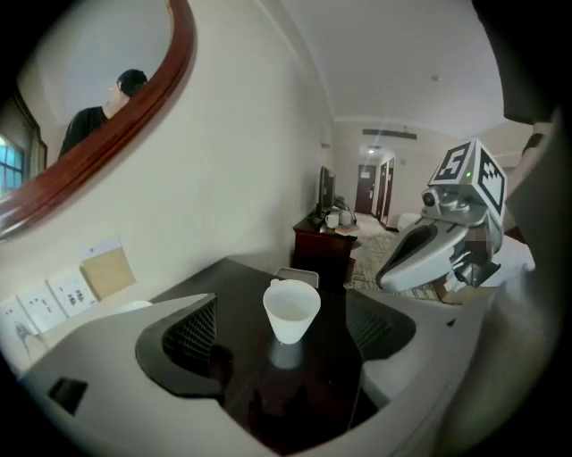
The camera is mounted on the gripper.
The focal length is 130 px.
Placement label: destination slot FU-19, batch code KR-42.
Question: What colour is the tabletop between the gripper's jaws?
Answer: The tabletop is very dark, close to black.

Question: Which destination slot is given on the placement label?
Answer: Slot FU-19

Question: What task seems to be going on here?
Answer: The gripper seems to be about to pick up the cup in front of it.

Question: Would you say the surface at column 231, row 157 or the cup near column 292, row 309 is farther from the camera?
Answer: the surface at column 231, row 157

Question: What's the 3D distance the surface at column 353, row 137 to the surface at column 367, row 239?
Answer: about 2.67 m

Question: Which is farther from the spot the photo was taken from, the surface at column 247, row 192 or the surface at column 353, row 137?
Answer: the surface at column 353, row 137

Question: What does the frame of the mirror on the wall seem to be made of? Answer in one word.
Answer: Wood

